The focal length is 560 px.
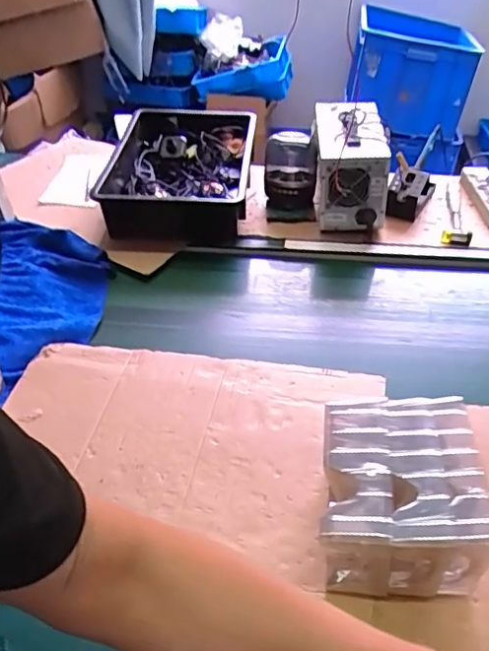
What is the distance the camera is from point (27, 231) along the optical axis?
0.989 metres

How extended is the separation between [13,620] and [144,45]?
68.75 inches

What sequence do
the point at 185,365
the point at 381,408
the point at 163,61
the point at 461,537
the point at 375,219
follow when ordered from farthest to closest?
the point at 163,61, the point at 375,219, the point at 185,365, the point at 381,408, the point at 461,537

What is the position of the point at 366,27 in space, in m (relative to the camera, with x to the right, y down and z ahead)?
(0.364, -0.870, 1.709)

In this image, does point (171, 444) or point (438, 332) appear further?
point (438, 332)

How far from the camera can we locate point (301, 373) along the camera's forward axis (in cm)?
79.4

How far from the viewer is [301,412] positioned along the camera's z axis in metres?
0.746

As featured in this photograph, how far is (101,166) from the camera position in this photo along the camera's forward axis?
1.176m

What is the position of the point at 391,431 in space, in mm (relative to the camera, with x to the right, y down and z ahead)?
(154, 112, 565)

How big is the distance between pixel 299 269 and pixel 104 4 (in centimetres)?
121.0

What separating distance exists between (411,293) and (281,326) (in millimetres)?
241

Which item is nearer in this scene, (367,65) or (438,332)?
(438,332)

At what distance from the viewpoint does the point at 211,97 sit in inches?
77.77

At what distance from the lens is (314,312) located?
0.904m

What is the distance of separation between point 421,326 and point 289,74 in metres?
1.286

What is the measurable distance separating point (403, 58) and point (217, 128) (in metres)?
0.826

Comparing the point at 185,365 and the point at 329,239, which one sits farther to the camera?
the point at 329,239

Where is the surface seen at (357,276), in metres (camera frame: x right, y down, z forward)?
(0.198, -0.083, 0.971)

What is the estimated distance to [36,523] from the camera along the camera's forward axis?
27.5 centimetres

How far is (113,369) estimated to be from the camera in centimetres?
81.0

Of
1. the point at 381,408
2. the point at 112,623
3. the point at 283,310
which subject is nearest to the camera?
the point at 112,623

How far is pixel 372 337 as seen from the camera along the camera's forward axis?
87.9 cm

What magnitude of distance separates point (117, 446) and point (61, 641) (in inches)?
9.37
